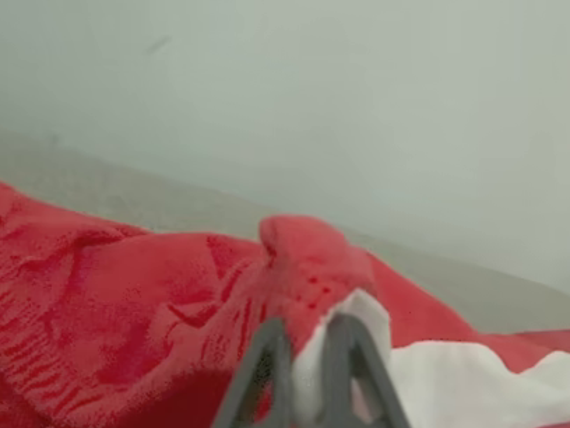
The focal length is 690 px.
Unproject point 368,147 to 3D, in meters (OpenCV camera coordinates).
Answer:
(0.067, -0.050, 0.544)

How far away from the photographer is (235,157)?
506mm

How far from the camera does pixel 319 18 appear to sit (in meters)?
0.462

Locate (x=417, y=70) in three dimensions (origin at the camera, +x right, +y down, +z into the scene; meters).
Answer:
(0.098, -0.103, 0.514)

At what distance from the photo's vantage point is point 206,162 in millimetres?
500

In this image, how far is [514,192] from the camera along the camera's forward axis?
24.97 inches

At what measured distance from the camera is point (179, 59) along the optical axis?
17.55 inches

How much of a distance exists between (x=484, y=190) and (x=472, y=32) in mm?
162

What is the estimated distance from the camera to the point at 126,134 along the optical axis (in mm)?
463

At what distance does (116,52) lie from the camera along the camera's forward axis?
428 millimetres

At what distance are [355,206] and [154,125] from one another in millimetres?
191

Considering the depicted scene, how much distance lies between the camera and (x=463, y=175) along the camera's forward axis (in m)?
0.600

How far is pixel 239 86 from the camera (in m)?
0.472

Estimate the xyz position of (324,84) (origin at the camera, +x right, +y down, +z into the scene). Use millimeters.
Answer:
(29, -89, 494)

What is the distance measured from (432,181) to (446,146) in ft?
0.119
